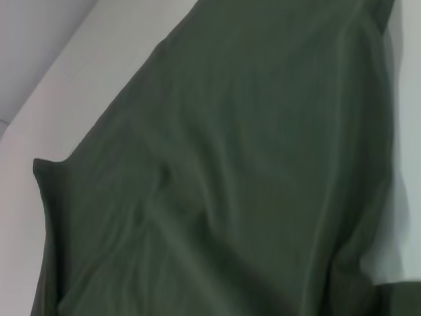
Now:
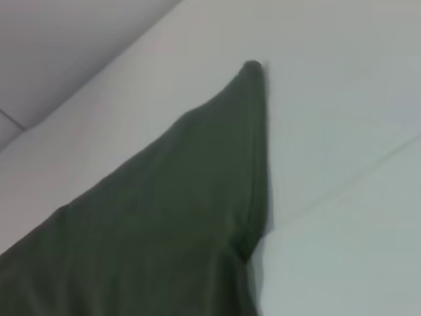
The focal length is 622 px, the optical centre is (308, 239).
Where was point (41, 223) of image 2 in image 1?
[142, 66]
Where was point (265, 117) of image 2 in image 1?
out of view
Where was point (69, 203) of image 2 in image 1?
[166, 38]
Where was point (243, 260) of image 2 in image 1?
[379, 30]
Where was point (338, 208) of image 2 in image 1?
out of view
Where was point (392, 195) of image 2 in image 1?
out of view
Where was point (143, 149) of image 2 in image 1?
out of view
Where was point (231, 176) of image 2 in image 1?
out of view
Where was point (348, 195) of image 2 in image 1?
out of view
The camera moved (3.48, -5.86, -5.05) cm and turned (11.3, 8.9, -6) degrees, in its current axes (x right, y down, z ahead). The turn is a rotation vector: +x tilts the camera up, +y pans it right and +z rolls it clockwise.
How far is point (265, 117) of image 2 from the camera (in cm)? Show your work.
Match in image 1: out of view, so can't triangulate
Depth by eye ≈ 53.7 cm
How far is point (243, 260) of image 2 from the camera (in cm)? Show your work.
Match in image 1: (379, 30)
Lens distortion: small
With the camera's turn undone = (379, 30) rotated by (-11.3, -8.9, 6) degrees = (295, 164)
Shift in y = 164 − 260 = -96 px
Pixels from centre = 164 − 239 = -75 px
Depth = (focal length × move down − pixels from centre × move ahead) ÷ shift = (622 × (-5.86) − (-75) × (-5.05)) ÷ (-96) = (-3644.92 − 378.75) ÷ (-96) = -4023.67 ÷ (-96) = 41.9 cm
